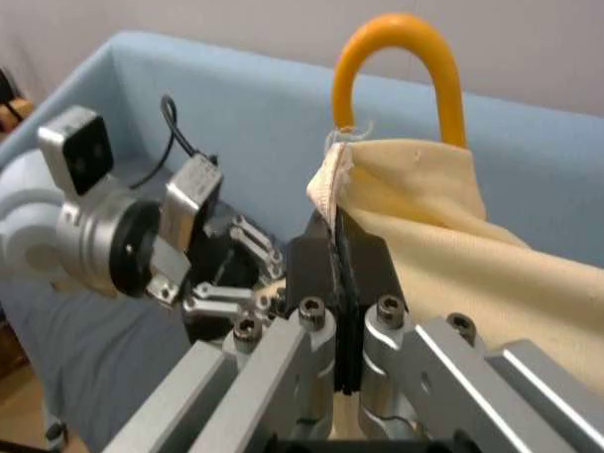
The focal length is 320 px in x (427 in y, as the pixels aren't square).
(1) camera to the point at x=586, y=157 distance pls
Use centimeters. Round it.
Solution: Approx. 50 cm
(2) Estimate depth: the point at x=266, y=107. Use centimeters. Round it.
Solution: Approx. 84 cm
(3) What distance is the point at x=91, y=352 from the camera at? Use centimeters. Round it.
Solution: Approx. 74 cm
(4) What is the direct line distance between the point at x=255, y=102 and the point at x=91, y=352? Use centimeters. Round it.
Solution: Approx. 61 cm
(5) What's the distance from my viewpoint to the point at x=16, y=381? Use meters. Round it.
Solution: Approx. 1.23 m
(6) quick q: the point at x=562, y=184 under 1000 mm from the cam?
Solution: Yes
